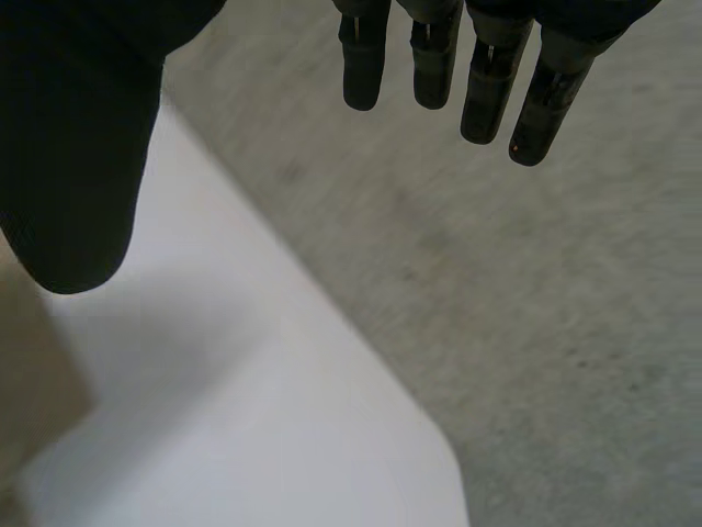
How far does the camera sit from the spot at (260, 309)? No need to be exact.

485 mm

What is the distance between the camera and the spot at (521, 311)? No need to be exact.

558 mm

How far from the spot at (533, 202) is the spot at (405, 265)? No need to be exact.

174 mm

What's the 3D distance the spot at (260, 309) to the spot at (521, 311)? No need to be exact.

331 mm

What's the length of the vector from the spot at (310, 259) to the spot at (202, 425)? No need to be exact.

266 mm

How much distance separates the camera from the spot at (533, 202)? No need to be exact.

525 mm

closer one? the spot at (553, 144) / the spot at (202, 425)

The spot at (202, 425)

